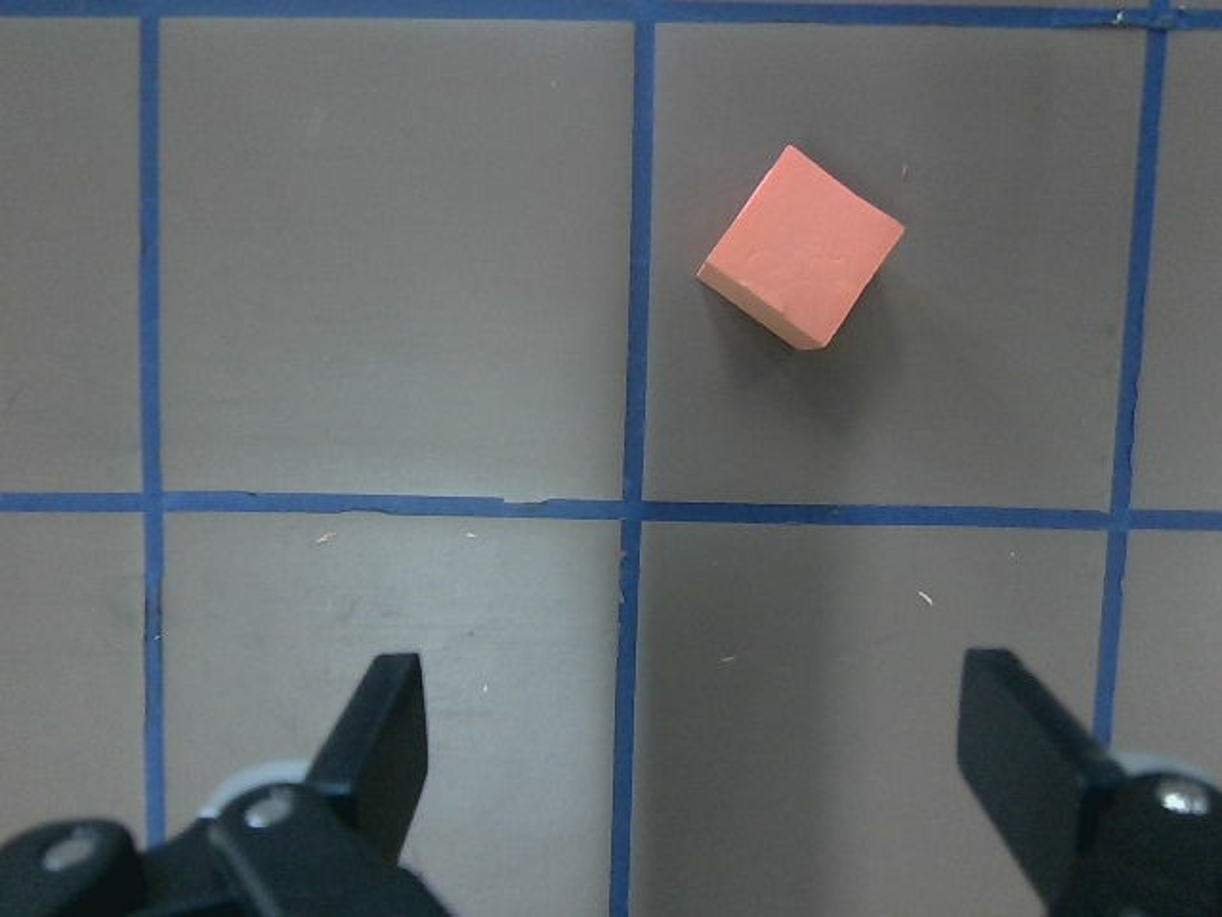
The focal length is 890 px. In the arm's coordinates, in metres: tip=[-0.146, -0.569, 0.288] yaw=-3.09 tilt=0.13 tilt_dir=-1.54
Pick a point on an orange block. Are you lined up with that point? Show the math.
Orange block: pixel (795, 258)
Going straight down, the gripper lands at: (662, 491)
Offset right in the image ≈ 0.055 m
Offset up in the image ≈ 0.104 m
Image right, in the arm's axes = (cos(yaw), sin(yaw)) = (cos(-3.09), sin(-3.09)) = (-0.999, -0.052)
Image up, in the arm's axes = (-sin(yaw), cos(yaw)) = (0.052, -0.999)
Move = offset right × image right + offset up × image up = 0.055 × (-0.999, -0.052) + 0.104 × (0.052, -0.999) = (-0.050, -0.107) m
Target = tip + move = (-0.146, -0.569) + (-0.050, -0.107) = (-0.196, -0.676) m
Distance to move = √((-0.050)² + (-0.107)²) = 0.118 m
Lined up (within 0.02 m)? 0.118 ≥ 0.02, so no
